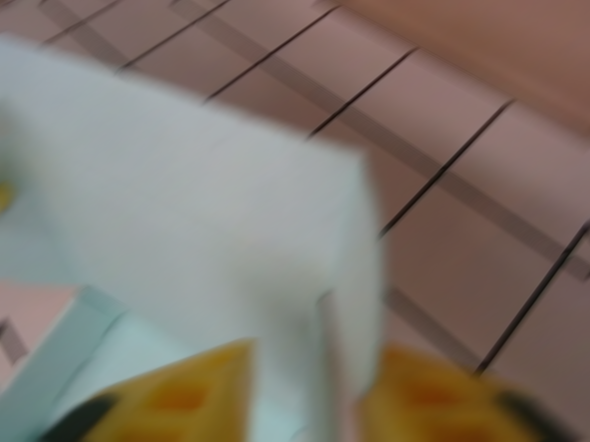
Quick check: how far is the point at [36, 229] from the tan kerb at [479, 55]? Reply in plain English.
36.4 centimeters

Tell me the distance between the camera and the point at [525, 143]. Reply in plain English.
Close to 28.6 centimeters.

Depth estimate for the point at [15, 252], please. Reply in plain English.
Approximately 17.3 centimeters.

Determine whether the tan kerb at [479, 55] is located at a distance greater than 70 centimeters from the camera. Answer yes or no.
No.

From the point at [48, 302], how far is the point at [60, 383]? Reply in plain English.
It comes to 6.3 centimeters.

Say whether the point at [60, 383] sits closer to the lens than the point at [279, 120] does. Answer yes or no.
Yes.

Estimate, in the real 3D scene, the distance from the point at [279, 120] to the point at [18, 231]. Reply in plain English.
Just about 20.9 centimeters.

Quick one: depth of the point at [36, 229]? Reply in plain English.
17.1 centimeters, roughly.

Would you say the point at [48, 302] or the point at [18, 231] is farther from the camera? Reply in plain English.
The point at [48, 302], I'd say.

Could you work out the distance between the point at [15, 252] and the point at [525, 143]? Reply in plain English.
Looks like 34.6 centimeters.

